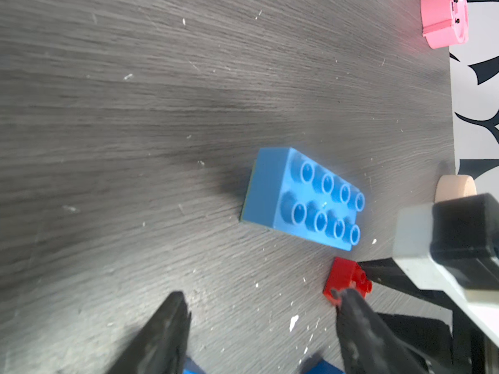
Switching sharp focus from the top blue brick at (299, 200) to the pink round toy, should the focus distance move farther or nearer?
farther
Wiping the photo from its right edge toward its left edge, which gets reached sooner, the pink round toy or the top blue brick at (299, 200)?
the pink round toy
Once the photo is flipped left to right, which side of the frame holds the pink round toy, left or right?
left
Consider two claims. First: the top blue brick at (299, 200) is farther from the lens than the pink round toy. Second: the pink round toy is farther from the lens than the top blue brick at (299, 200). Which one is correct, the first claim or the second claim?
the second claim
